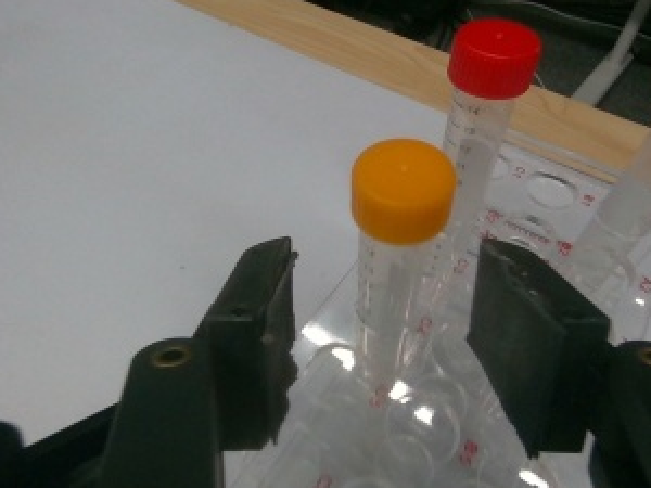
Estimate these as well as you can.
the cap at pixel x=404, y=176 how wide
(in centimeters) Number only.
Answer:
1.9
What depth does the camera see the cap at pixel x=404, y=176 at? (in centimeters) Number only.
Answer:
9.1
